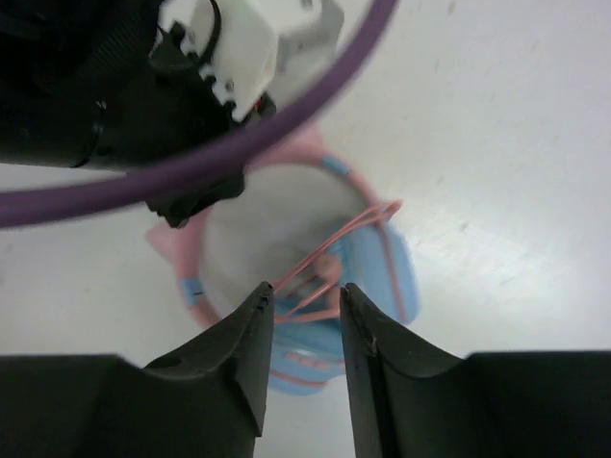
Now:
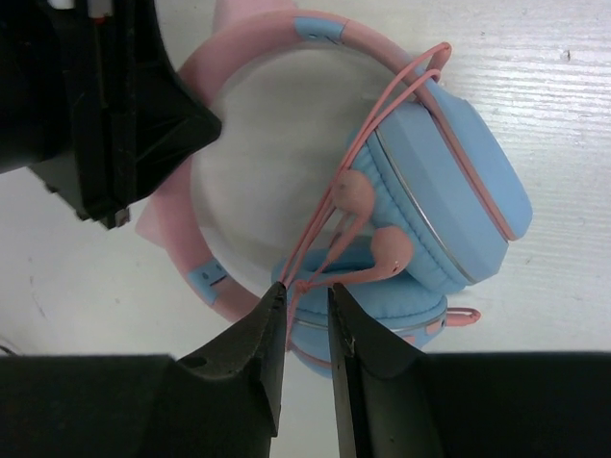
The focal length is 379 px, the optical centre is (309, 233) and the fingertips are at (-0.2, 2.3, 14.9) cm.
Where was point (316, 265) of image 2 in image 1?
[288, 305]
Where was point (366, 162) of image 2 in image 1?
[336, 248]
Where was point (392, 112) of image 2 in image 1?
[360, 227]
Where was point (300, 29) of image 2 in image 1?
[325, 161]
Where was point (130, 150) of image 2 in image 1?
[205, 188]
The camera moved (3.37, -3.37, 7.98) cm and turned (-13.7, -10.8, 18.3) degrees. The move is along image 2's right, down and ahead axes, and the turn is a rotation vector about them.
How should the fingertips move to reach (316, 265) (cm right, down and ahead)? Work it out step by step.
Same point in image 1: (288, 305)
Lens distortion: small
Corrected for the turn = (288, 305) rotated by (13.7, 10.8, -18.3) degrees = (368, 207)
Parallax in y = 207 - 265 = -58 px
Pixels from centre = 207 - 233 = -26 px
Depth = (focal length · move down - pixels from centre · move ahead) / parallax = (379 · (-3.37) - (-26) · 7.98) / (-58) = (-1277.23 - (-207.48)) / (-58) = -1069.75 / (-58) = 18.4 cm
Right of the camera = (x - centre x) · depth / focal length = (316 - 309) · 18.4 / 379 = 0.3 cm
Down from the camera = (y - centre y) · depth / focal length = (265 - 233) · 18.4 / 379 = 1.6 cm
From the fingertips = (right, down, depth) - fingertips = (0.3, 1.6, 18.4) - (-0.2, 2.3, 14.9) = (0.5, -0.7, 3.5) cm
Would the fingertips close on that exact spot? no
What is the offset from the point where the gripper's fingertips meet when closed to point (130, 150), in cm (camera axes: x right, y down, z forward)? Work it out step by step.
Same point in image 1: (205, 188)
Lens distortion: small
Corrected for the turn = (205, 188) rotated by (13.7, 10.8, -18.3) degrees = (252, 121)
Parallax in x = 252 - 130 = 122 px
Pixels from centre = 252 - 309 = -57 px
Depth = (focal length · move right - pixels from centre · move ahead) / parallax = (379 · 3.37 - (-57) · 7.98) / 122 = (1277.23 - (-454.86)) / 122 = 1732.09 / 122 = 14.2 cm
Right of the camera = (x - centre x) · depth / focal length = (130 - 309) · 14.2 / 379 = -6.7 cm
Down from the camera = (y - centre y) · depth / focal length = (150 - 233) · 14.2 / 379 = -3.1 cm
From the fingertips = (right, down, depth) - fingertips = (-6.7, -3.1, 14.2) - (-0.2, 2.3, 14.9) = (-6.5, -5.4, -0.7) cm
Would the fingertips close on that exact spot? no
